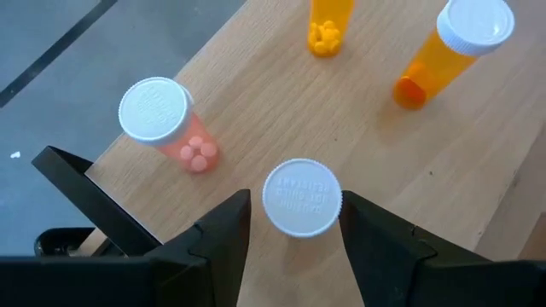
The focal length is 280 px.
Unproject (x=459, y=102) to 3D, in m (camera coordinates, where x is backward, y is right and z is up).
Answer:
(-0.158, 0.106, 0.031)

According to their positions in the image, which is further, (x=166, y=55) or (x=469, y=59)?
(x=166, y=55)

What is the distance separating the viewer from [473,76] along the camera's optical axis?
0.539 feet

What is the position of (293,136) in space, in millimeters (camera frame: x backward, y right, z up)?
(-157, 10, 11)

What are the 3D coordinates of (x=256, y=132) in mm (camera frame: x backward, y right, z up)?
(-160, -11, 13)

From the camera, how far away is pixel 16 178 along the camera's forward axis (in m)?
1.101

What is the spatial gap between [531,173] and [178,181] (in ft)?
1.157

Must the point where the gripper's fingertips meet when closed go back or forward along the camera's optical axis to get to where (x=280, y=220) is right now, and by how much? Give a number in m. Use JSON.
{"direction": "back", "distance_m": 0.024}

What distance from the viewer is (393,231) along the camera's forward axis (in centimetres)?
7.2

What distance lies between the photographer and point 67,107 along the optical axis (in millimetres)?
1184

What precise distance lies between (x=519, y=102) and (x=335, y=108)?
4.23 inches

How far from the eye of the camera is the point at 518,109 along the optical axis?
6.23 inches

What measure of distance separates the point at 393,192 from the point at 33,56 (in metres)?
1.681

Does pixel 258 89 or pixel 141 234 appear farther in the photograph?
pixel 258 89

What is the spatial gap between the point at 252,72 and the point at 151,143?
90 millimetres

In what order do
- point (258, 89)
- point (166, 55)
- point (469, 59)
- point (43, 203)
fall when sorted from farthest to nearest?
1. point (166, 55)
2. point (43, 203)
3. point (258, 89)
4. point (469, 59)

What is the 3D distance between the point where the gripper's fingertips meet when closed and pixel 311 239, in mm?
42

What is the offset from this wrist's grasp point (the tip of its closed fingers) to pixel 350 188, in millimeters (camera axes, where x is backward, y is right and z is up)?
(-36, 30, 2)

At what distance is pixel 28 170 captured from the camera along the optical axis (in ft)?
3.638

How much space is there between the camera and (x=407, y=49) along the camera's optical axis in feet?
0.558

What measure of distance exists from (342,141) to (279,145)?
0.115ft

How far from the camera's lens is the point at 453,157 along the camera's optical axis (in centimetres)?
14.7

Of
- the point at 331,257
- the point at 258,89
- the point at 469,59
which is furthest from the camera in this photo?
the point at 258,89

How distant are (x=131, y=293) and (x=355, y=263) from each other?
7.4cm

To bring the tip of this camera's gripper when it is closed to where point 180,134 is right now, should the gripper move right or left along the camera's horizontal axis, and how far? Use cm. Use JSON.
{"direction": "left", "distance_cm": 4.5}

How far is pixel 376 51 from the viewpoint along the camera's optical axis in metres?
0.170

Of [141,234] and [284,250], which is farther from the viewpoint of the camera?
[284,250]
